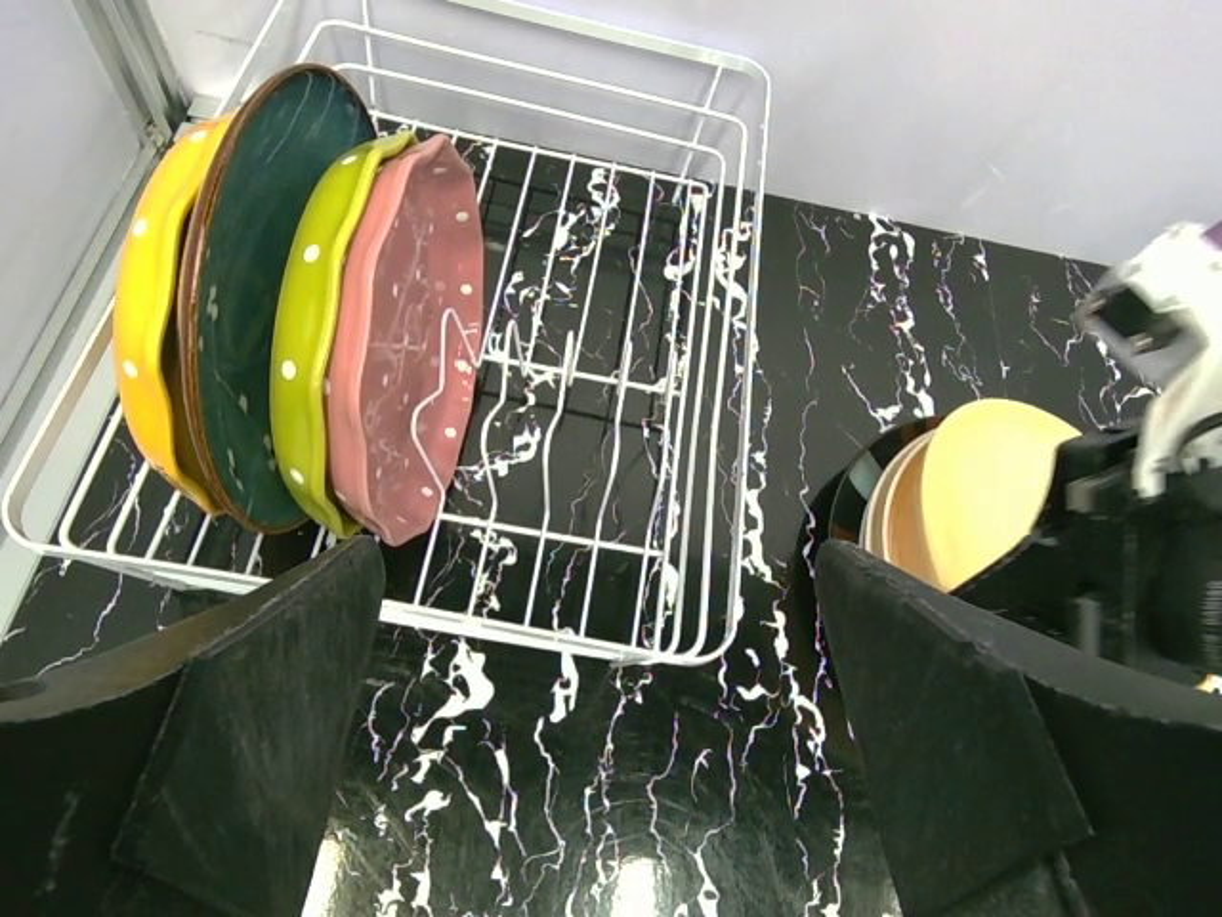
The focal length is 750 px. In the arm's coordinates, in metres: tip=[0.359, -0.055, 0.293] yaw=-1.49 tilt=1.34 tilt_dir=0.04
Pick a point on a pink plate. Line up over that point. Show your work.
Pink plate: at (401, 371)
Spot straight below the gripper: (519, 739)
Error right in the image ≈ -0.070 m
Error up in the image ≈ 0.141 m
Image right, in the arm's axes = (cos(yaw), sin(yaw)) = (cos(-1.49), sin(-1.49)) = (0.081, -0.997)
Image up, in the arm's axes = (-sin(yaw), cos(yaw)) = (0.997, 0.081)
Move = error right × image right + error up × image up = -0.070 × (0.081, -0.997) + 0.141 × (0.997, 0.081) = (0.135, 0.081) m
Target = tip + move = (0.359, -0.055) + (0.135, 0.081) = (0.494, 0.026) m
Length of the move = √(0.135² + 0.081²) = 0.157 m
Lined up before the move (within 0.02 m)? 0.157 ≥ 0.02, so no
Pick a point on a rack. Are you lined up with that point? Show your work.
Rack: at (583, 535)
Spot straight below the gripper: (519, 739)
Error right in the image ≈ 0.031 m
Error up in the image ≈ 0.118 m
Image right, in the arm's axes = (cos(yaw), sin(yaw)) = (cos(-1.49), sin(-1.49)) = (0.081, -0.997)
Image up, in the arm's axes = (-sin(yaw), cos(yaw)) = (0.997, 0.081)
Move = error right × image right + error up × image up = 0.031 × (0.081, -0.997) + 0.118 × (0.997, 0.081) = (0.120, -0.021) m
Target = tip + move = (0.359, -0.055) + (0.120, -0.021) = (0.479, -0.076) m
Length of the move = √(0.120² + (-0.021)²) = 0.122 m
Lined up (within 0.02 m)? 0.122 ≥ 0.02, so no
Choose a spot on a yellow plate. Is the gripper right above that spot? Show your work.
Yellow plate: at (146, 352)
Spot straight below the gripper: (519, 739)
Error right in the image ≈ -0.156 m
Error up in the image ≈ 0.109 m
Image right, in the arm's axes = (cos(yaw), sin(yaw)) = (cos(-1.49), sin(-1.49)) = (0.081, -0.997)
Image up, in the arm's axes = (-sin(yaw), cos(yaw)) = (0.997, 0.081)
Move = error right × image right + error up × image up = -0.156 × (0.081, -0.997) + 0.109 × (0.997, 0.081) = (0.096, 0.164) m
Target = tip + move = (0.359, -0.055) + (0.096, 0.164) = (0.455, 0.109) m
Length of the move = √(0.096² + 0.164²) = 0.190 m
Lined up (within 0.02 m)? 0.190 ≥ 0.02, so no
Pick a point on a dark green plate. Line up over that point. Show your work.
Dark green plate: at (302, 119)
Spot straight below the gripper: (519, 739)
Error right in the image ≈ -0.117 m
Error up in the image ≈ 0.217 m
Image right, in the arm's axes = (cos(yaw), sin(yaw)) = (cos(-1.49), sin(-1.49)) = (0.081, -0.997)
Image up, in the arm's axes = (-sin(yaw), cos(yaw)) = (0.997, 0.081)
Move = error right × image right + error up × image up = -0.117 × (0.081, -0.997) + 0.217 × (0.997, 0.081) = (0.207, 0.134) m
Target = tip + move = (0.359, -0.055) + (0.207, 0.134) = (0.566, 0.079) m
Length of the move = √(0.207² + 0.134²) = 0.247 m
Lined up before the move (within 0.02 m)? 0.247 ≥ 0.02, so no
